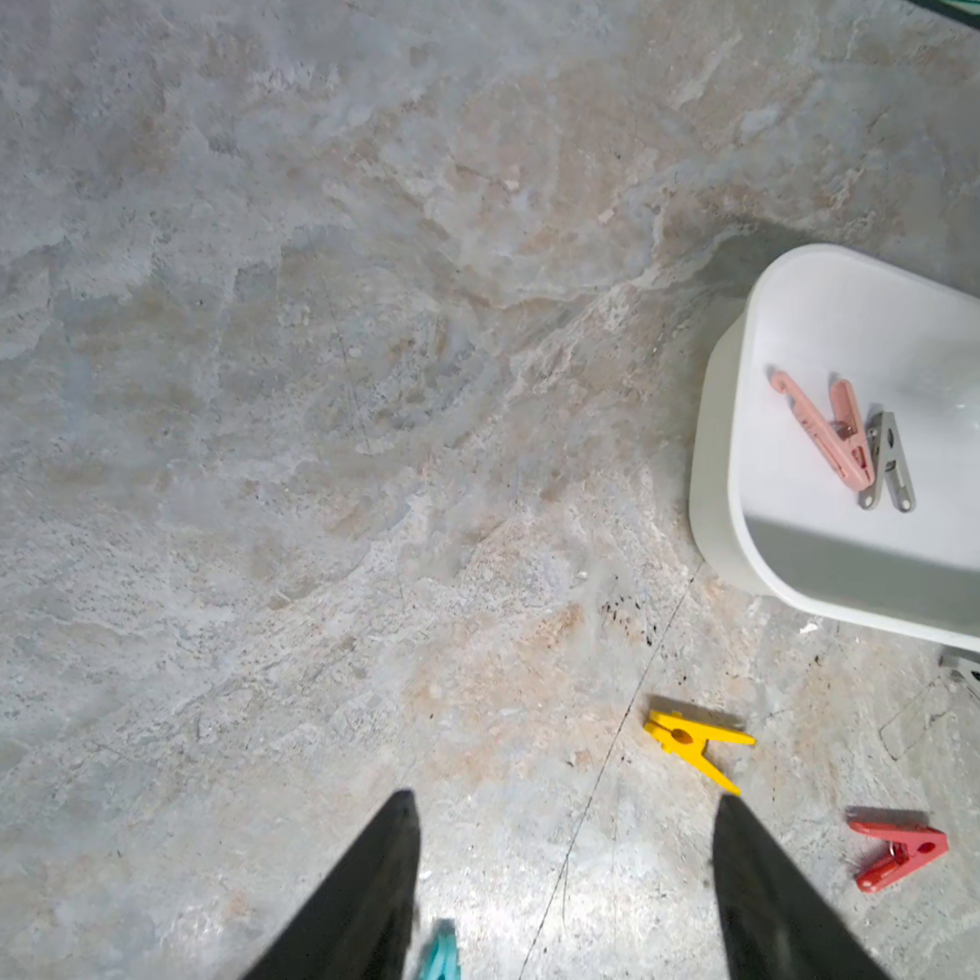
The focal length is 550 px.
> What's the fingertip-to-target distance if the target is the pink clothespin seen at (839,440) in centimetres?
28
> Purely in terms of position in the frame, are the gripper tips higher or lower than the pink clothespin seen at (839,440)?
lower
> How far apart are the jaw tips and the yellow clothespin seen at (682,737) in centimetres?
20
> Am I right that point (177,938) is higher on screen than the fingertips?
no
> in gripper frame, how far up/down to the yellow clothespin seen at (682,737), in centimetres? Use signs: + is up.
-13
